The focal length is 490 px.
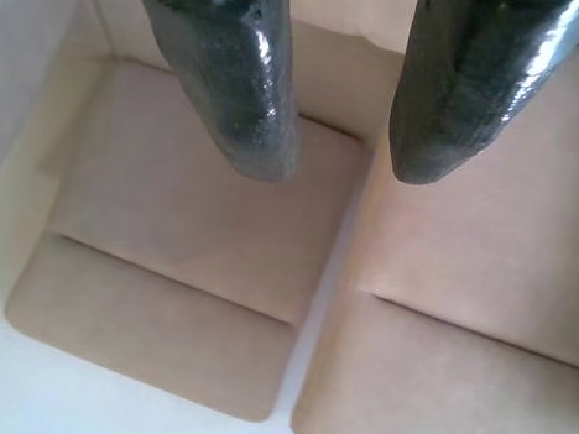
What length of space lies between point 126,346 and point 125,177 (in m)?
0.33

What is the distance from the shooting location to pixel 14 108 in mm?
818

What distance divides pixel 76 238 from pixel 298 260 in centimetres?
44.0

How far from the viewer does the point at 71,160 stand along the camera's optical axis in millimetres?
1023

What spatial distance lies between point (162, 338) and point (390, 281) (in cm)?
49.2

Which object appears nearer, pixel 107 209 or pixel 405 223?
pixel 405 223

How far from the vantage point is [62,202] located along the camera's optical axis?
982 mm

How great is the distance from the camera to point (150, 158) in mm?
986

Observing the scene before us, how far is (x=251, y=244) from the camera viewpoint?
95.5cm

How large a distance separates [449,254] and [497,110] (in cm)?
61.5

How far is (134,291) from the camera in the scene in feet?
3.14

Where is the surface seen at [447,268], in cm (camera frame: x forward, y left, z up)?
(65.0, -20.9, -6.8)

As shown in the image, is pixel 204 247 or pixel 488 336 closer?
pixel 488 336

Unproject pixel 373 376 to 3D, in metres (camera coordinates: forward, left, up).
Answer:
(0.640, -0.108, -0.207)

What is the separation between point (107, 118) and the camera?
3.298 feet

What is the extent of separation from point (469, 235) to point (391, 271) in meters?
0.11

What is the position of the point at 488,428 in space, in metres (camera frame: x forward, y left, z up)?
(0.620, -0.252, -0.269)

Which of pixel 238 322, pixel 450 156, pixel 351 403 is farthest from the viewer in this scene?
pixel 238 322

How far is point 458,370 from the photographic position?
642 millimetres

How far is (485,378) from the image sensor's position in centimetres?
63.8

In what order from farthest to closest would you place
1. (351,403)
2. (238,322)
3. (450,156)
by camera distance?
(238,322)
(351,403)
(450,156)

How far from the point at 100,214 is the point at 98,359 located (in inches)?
11.05

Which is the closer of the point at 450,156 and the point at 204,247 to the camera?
the point at 450,156
